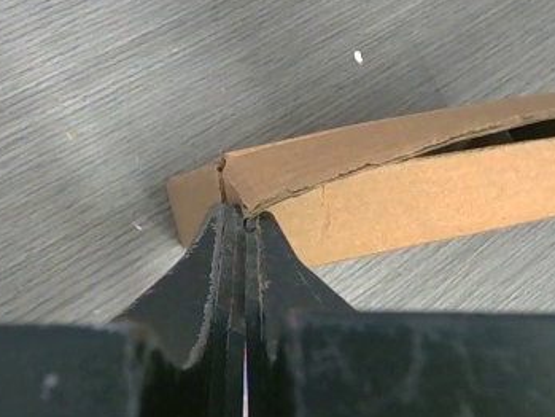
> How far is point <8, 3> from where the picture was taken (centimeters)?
20.9 cm
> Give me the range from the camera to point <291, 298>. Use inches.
3.6 in
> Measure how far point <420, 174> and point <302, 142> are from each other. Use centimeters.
3.2 cm
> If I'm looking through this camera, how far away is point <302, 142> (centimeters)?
17.0 cm
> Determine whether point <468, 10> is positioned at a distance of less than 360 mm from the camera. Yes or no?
yes
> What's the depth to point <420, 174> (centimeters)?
16.2 cm
